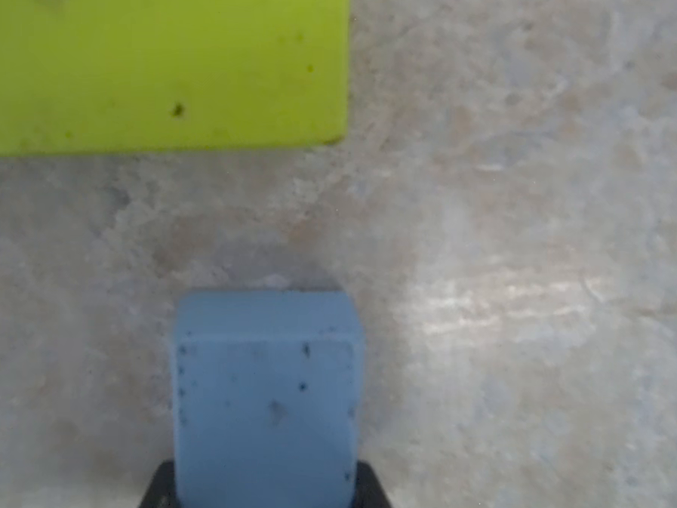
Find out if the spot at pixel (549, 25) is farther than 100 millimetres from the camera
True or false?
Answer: false
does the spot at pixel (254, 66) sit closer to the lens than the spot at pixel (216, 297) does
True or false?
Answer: true
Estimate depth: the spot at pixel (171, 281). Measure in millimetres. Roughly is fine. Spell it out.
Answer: eighty-five millimetres
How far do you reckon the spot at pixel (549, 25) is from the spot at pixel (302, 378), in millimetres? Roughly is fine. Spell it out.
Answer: sixty-one millimetres
